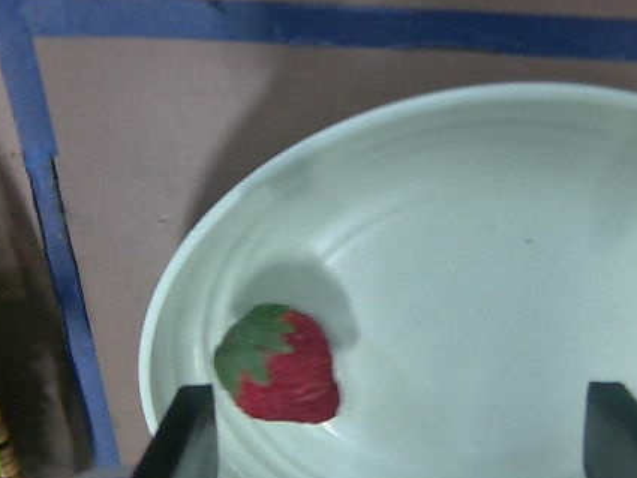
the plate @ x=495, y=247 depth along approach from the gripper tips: 1.5 in
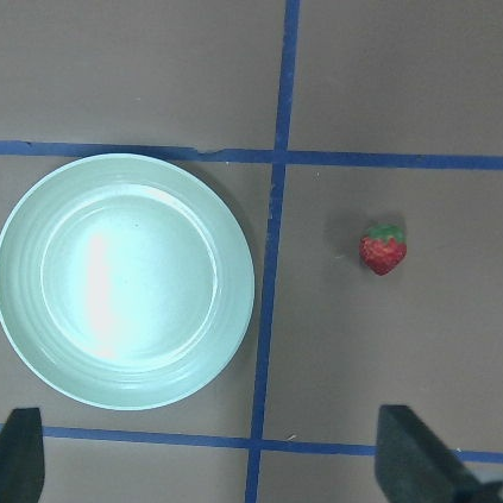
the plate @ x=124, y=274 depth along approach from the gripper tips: 10.9 in
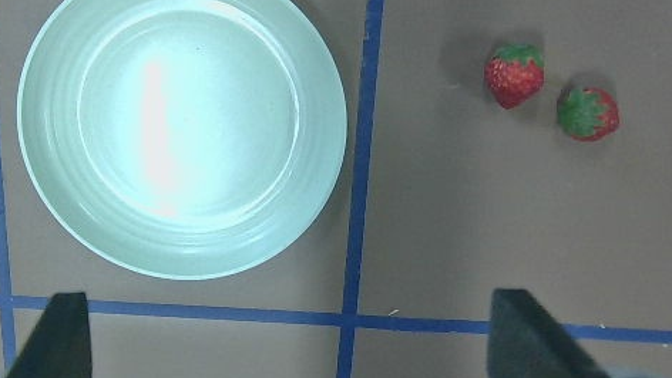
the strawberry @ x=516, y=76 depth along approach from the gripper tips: 8.9 in
